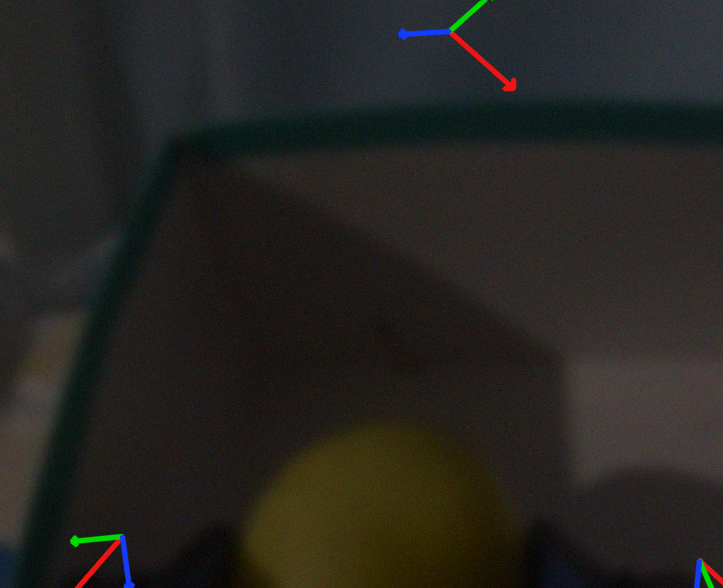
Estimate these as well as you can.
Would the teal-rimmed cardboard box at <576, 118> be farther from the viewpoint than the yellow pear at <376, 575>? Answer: Yep
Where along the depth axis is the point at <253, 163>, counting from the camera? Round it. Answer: 0.20 meters
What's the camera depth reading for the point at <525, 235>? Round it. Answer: 0.21 meters
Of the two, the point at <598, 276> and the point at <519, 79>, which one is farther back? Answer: The point at <519, 79>
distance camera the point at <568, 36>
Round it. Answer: 0.32 meters
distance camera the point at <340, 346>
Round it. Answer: 0.26 meters
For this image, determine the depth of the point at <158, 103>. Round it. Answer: 0.34 meters
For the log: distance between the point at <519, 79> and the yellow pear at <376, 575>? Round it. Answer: 0.28 meters
